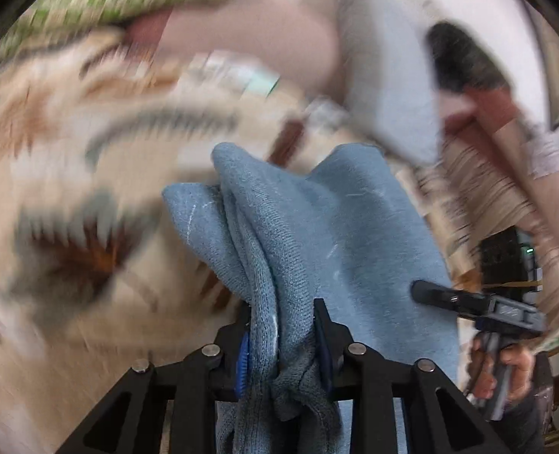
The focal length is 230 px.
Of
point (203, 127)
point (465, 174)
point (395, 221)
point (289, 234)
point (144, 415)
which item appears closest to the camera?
point (144, 415)

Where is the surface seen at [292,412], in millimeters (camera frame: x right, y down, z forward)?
(6, 78, 76)

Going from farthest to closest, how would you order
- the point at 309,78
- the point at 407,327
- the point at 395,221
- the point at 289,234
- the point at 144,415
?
the point at 309,78 → the point at 395,221 → the point at 407,327 → the point at 289,234 → the point at 144,415

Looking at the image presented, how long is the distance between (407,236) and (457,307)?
7.2 centimetres

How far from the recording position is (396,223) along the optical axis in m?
0.162

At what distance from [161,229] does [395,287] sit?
187 mm

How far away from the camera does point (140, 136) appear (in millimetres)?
208

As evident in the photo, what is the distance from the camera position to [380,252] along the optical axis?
0.156 metres

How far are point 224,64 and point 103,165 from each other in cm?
32.7

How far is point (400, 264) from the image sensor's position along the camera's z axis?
0.152 m

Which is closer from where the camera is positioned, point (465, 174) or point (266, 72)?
point (266, 72)

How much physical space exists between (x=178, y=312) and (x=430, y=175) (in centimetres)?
70.2

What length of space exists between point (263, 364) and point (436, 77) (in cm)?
96.7

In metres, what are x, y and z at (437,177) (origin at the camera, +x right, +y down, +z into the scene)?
(0.476, -0.158, 0.580)

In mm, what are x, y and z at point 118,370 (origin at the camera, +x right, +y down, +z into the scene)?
(-108, 93, 106)

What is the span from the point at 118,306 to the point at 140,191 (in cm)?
10.3

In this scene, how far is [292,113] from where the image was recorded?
1.329ft

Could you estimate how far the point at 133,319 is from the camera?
130 millimetres

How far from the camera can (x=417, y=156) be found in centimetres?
51.8

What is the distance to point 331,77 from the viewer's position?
462 millimetres

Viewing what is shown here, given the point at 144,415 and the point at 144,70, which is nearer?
the point at 144,415

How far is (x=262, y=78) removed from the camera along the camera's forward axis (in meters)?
0.399

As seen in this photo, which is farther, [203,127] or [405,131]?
[405,131]
